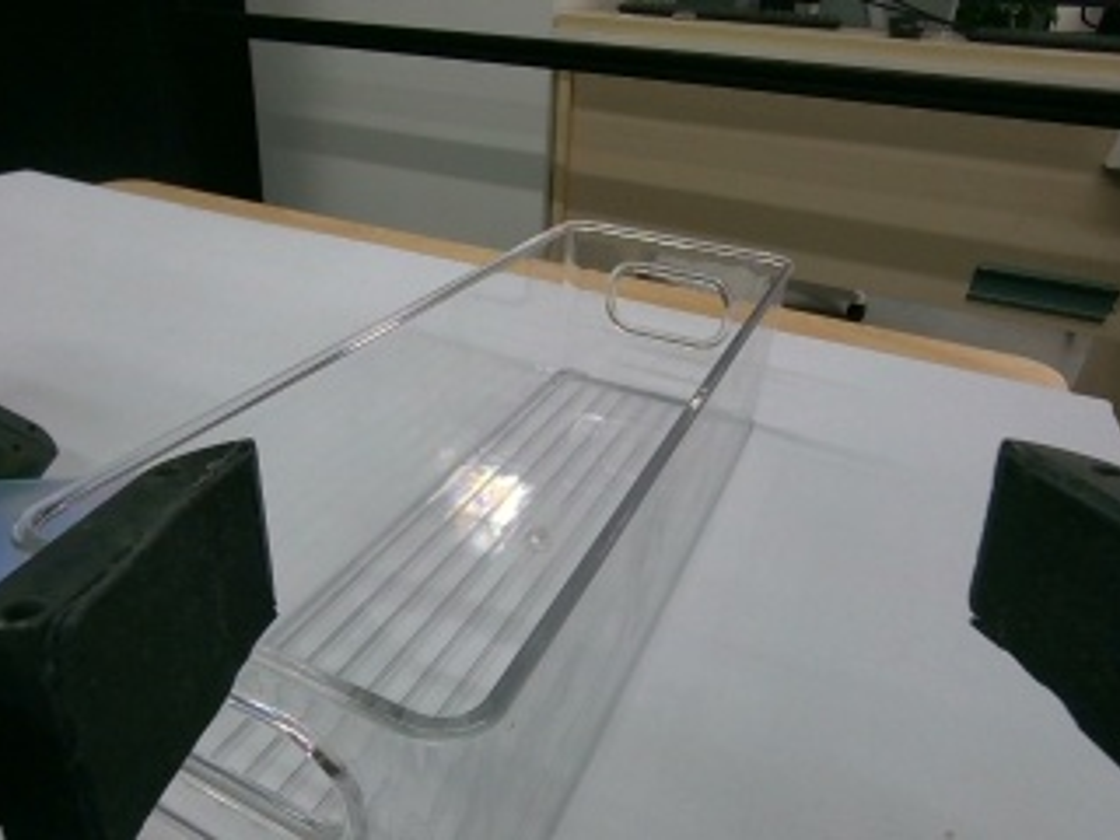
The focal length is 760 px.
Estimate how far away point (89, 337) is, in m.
0.369
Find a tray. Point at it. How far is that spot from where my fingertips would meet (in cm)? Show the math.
Where the fingertips would meet: at (611, 464), depth ~ 11.2 cm
Tray: at (498, 442), depth ~ 30.4 cm
Ahead = object depth - fingertip depth = 30.4 - 11.2 = 19.2 cm
Right of the fingertips ~ -3.0 cm
Down from the fingertips ~ 0.3 cm
Total distance = sqrt(ahead**2 + right**2 + down**2) = sqrt(19.2**2 + (-3.0)**2 + 0.3**2) = 19.4 cm
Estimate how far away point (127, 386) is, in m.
0.329
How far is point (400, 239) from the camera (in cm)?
61.0
